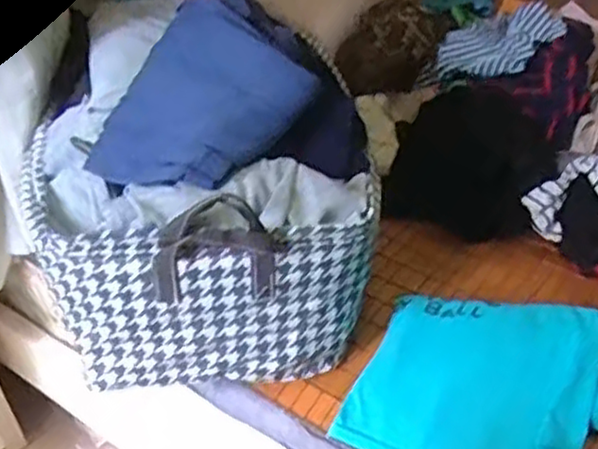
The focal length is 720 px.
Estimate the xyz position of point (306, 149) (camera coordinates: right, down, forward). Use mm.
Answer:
(7, -68, 661)

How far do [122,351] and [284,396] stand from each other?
0.17m

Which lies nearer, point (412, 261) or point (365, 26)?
point (412, 261)

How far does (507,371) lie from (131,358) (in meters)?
0.36

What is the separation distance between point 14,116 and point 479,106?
586mm

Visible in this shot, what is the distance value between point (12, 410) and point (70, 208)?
69.6 cm

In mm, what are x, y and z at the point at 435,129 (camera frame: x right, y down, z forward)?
(197, -138, 1035)

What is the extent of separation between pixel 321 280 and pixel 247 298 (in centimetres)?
7.1

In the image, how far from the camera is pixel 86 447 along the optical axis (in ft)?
4.00

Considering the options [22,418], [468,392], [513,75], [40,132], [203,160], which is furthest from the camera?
[22,418]

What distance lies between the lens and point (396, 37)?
3.357 ft

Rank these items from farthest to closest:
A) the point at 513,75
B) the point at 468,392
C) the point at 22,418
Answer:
the point at 22,418
the point at 513,75
the point at 468,392

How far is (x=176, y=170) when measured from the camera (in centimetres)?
62.4

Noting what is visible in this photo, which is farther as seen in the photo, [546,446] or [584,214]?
[584,214]

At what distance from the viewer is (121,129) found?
26.49 inches

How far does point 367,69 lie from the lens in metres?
1.06

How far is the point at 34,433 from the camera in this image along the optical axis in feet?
4.13

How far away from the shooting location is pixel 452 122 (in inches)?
40.05

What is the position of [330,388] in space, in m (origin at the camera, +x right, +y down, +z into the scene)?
(0.033, 0.171, 0.745)

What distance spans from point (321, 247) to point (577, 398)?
0.28 metres

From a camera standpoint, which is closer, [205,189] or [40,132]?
[205,189]

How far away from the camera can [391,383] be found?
71.2cm

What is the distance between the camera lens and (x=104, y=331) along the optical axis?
68.5 centimetres
